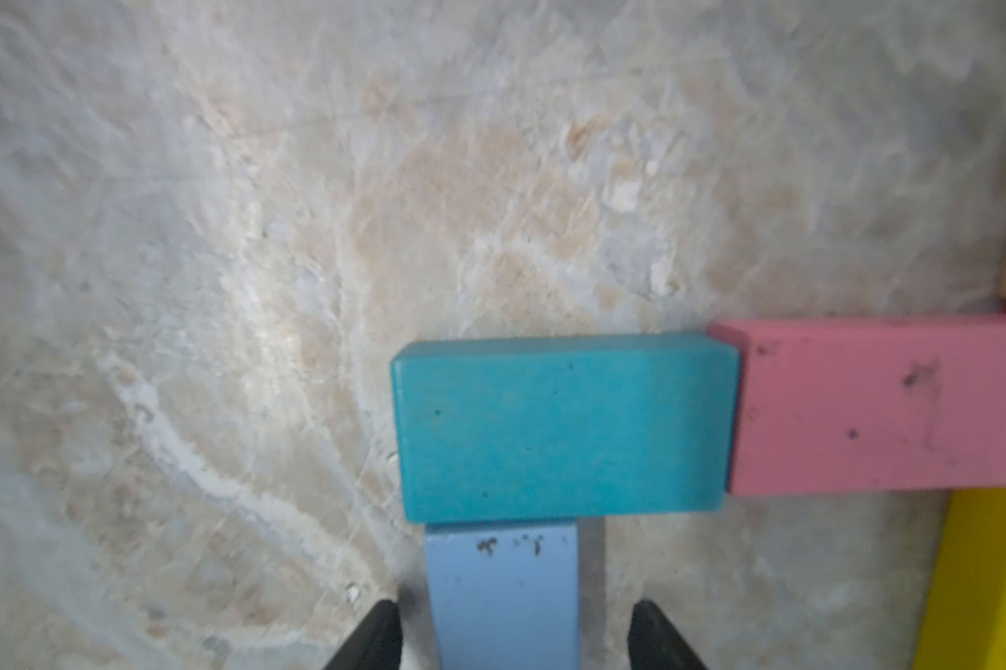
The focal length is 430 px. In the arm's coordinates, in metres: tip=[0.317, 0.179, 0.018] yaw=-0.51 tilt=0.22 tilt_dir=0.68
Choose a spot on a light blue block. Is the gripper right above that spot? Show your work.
Light blue block: at (503, 661)
Going straight down, the gripper lands at: (522, 624)
Offset right in the picture ≈ -0.005 m
Offset up in the picture ≈ 0.002 m
Picture right, in the arm's axes = (cos(yaw), sin(yaw)) = (cos(-0.51), sin(-0.51)) = (0.873, -0.488)
Picture up, in the arm's axes = (-sin(yaw), cos(yaw)) = (0.488, 0.873)
Move = offset right × picture right + offset up × picture up = -0.005 × (0.873, -0.488) + 0.002 × (0.488, 0.873) = (-0.003, 0.004) m
Target = tip + move = (0.317, 0.179) + (-0.003, 0.004) = (0.314, 0.183) m
Distance to move = √((-0.003)² + 0.004²) = 0.005 m
Lined up (within 0.02 m)? 0.005 < 0.02, so yes
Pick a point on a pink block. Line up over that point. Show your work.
Pink block: at (893, 402)
Going straight down, the gripper lands at: (522, 624)
Offset right in the picture ≈ 0.064 m
Offset up in the picture ≈ 0.051 m
Picture right, in the arm's axes = (cos(yaw), sin(yaw)) = (cos(-0.51), sin(-0.51)) = (0.873, -0.488)
Picture up, in the arm's axes = (-sin(yaw), cos(yaw)) = (0.488, 0.873)
Move = offset right × picture right + offset up × picture up = 0.064 × (0.873, -0.488) + 0.051 × (0.488, 0.873) = (0.081, 0.013) m
Target = tip + move = (0.317, 0.179) + (0.081, 0.013) = (0.398, 0.192) m
Distance to move = √(0.081² + 0.013²) = 0.082 m
Lined up already (within 0.02 m)? 0.082 ≥ 0.02, so no
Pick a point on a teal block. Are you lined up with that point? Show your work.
Teal block: at (564, 428)
Going straight down, the gripper lands at: (522, 624)
Offset right in the picture ≈ 0.006 m
Offset up in the picture ≈ 0.047 m
Picture right, in the arm's axes = (cos(yaw), sin(yaw)) = (cos(-0.51), sin(-0.51)) = (0.873, -0.488)
Picture up, in the arm's axes = (-sin(yaw), cos(yaw)) = (0.488, 0.873)
Move = offset right × picture right + offset up × picture up = 0.006 × (0.873, -0.488) + 0.047 × (0.488, 0.873) = (0.028, 0.038) m
Target = tip + move = (0.317, 0.179) + (0.028, 0.038) = (0.345, 0.217) m
Distance to move = √(0.028² + 0.038²) = 0.047 m
Lined up (within 0.02 m)? 0.047 ≥ 0.02, so no
